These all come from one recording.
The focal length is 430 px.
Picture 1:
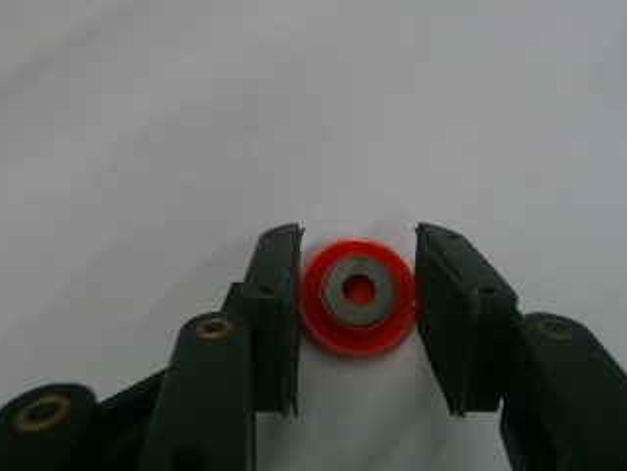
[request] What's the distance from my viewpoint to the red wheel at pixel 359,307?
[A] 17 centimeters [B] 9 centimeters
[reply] B
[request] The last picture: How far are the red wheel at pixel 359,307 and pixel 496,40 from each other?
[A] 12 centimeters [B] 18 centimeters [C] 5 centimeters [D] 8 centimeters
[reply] A
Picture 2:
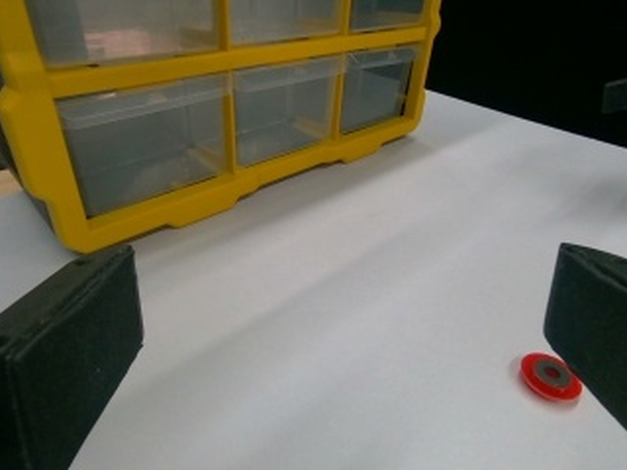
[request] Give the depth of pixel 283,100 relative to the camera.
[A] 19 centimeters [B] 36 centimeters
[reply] B
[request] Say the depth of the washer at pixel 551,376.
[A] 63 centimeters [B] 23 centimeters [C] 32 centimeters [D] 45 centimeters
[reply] B
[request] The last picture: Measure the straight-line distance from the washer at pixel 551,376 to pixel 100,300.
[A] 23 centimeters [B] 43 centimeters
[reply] A
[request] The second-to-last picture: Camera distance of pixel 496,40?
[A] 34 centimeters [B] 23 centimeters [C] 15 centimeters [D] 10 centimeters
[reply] C
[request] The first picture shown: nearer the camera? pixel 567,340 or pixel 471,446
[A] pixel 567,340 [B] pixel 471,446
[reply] A
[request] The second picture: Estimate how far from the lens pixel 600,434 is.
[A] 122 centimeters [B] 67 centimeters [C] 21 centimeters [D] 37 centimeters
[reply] C
